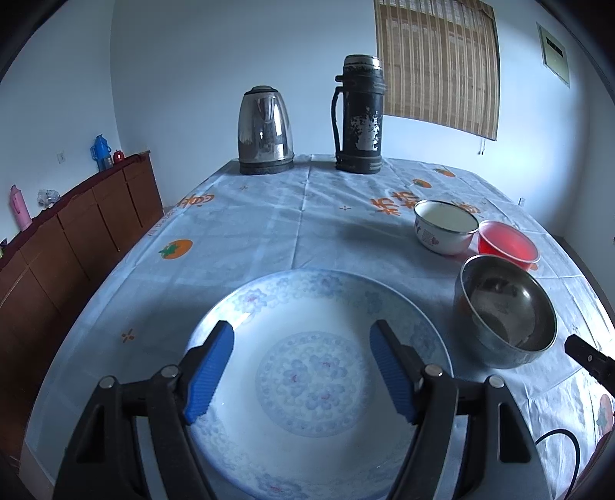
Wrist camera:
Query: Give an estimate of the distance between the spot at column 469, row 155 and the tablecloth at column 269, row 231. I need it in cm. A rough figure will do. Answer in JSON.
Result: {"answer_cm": 214}
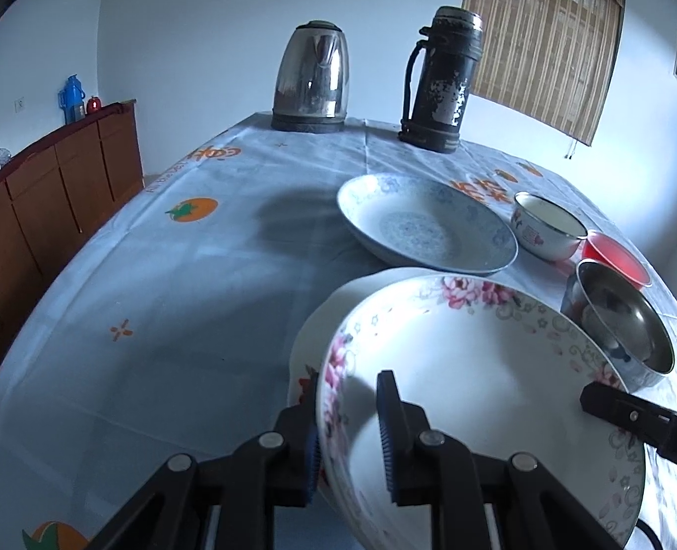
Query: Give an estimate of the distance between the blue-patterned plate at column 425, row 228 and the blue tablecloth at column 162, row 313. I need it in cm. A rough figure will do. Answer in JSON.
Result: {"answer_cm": 25}
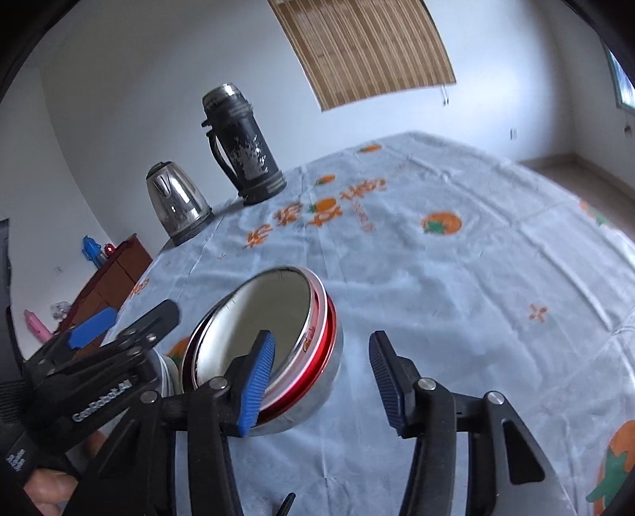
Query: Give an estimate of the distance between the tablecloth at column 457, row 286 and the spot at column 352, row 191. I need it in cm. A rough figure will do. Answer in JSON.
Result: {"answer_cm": 30}
